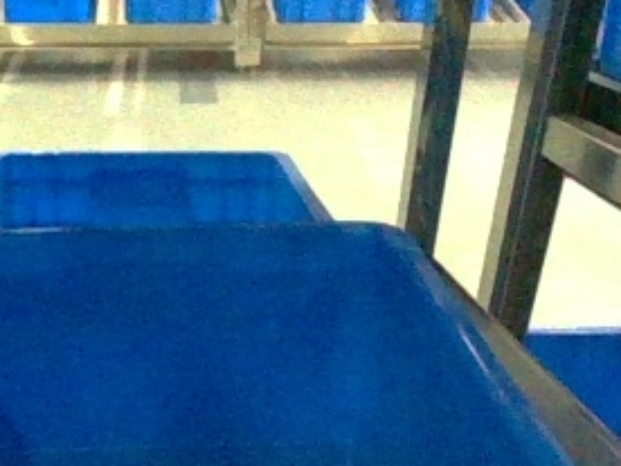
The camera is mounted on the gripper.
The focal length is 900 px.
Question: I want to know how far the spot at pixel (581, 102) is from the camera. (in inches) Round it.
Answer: 38 in

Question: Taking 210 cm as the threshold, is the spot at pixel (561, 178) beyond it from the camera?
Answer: no

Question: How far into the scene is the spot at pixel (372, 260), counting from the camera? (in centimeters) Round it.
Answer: 59 cm

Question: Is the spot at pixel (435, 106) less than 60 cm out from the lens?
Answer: no

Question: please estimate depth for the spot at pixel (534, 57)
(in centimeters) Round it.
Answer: 97 cm

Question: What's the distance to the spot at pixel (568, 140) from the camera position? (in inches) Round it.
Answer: 37 in

